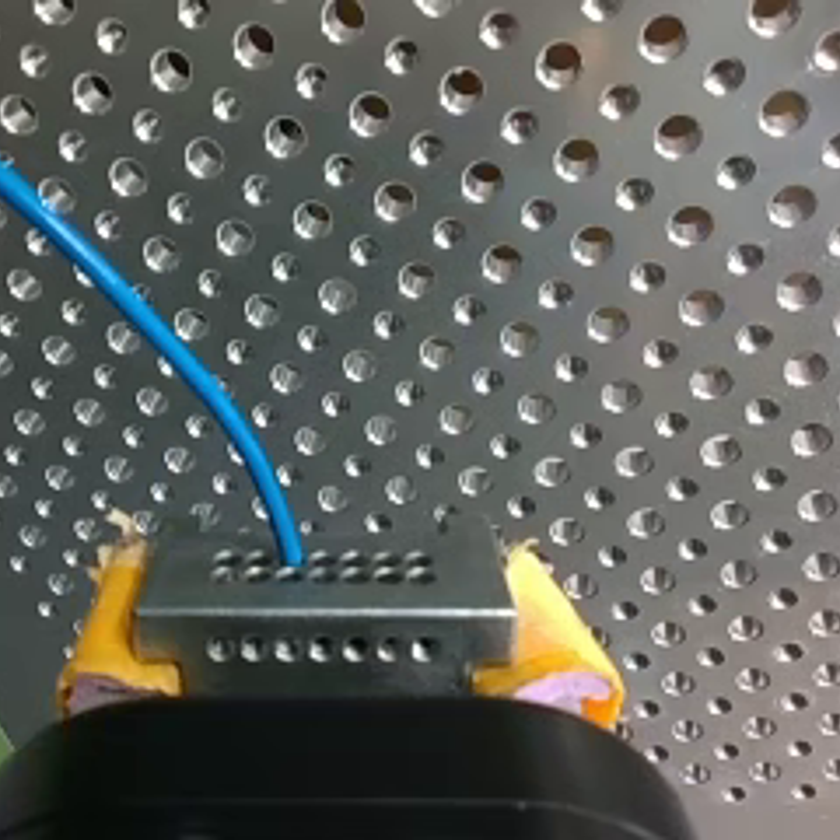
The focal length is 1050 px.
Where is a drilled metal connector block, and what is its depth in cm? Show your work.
Pixel: (376, 621)
Opposite edges: (137, 626), (510, 603)
Span in pixels = √((510 - 137)² + (626 - 603)²) = 374 px
Real span ≈ 3.8 cm
Distance = focal length × real span / span in pixels = 1050 × 3.8 / 374 = 10.7 cm
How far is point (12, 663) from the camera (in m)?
0.369
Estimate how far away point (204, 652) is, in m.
0.109
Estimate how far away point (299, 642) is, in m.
0.107
